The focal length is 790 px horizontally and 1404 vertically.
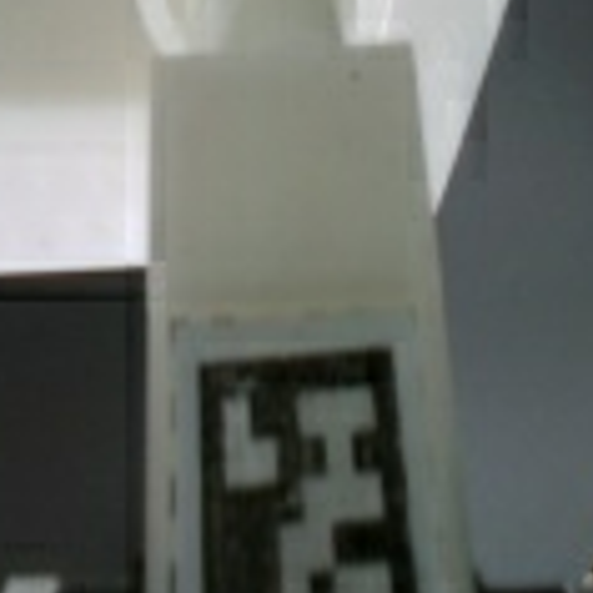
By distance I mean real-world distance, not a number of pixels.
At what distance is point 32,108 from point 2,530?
14.8cm

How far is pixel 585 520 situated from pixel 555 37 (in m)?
0.17

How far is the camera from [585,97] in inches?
7.72

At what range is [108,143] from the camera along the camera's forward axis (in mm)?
133

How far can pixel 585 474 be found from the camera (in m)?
0.30

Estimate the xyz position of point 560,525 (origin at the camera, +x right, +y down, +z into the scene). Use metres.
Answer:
(0.104, 0.050, 0.323)

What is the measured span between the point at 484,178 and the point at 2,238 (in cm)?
12.0

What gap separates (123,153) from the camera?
13.5 centimetres

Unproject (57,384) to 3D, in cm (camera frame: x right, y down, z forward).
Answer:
(-6.6, 1.4, 21.8)

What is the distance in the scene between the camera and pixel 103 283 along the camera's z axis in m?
0.20

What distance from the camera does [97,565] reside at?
0.903 feet

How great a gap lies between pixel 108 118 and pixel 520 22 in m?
0.10

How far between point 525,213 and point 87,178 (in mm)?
125

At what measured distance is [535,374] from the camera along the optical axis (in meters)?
0.26

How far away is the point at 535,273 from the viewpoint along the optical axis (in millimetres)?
231

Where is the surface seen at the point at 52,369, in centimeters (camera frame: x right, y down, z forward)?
(-6.6, 1.1, 21.4)

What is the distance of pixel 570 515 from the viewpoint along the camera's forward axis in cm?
31.9
